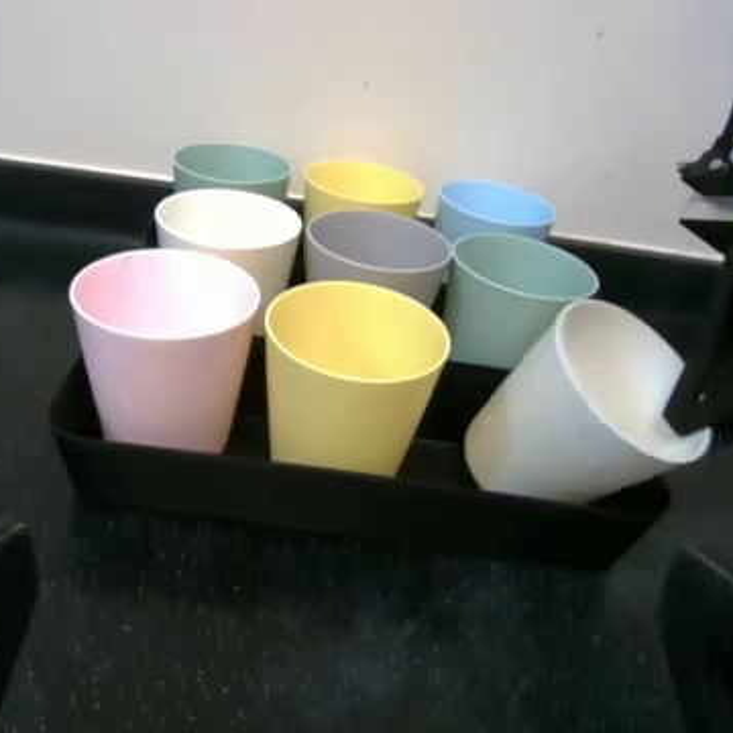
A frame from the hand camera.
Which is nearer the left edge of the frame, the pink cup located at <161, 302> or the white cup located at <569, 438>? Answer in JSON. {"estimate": "the pink cup"}
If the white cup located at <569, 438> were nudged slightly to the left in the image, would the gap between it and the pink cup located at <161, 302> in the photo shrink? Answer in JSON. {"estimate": "yes"}
